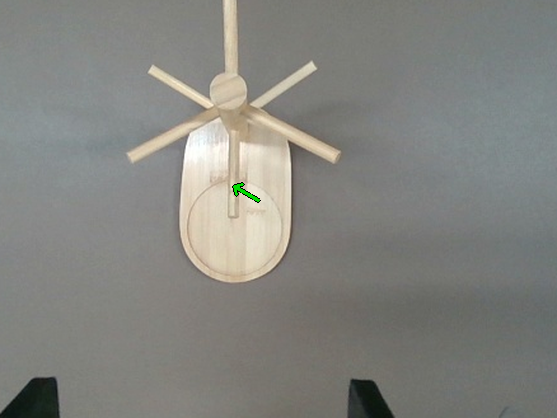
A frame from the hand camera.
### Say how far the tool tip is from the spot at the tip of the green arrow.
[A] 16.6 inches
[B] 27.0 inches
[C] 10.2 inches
A

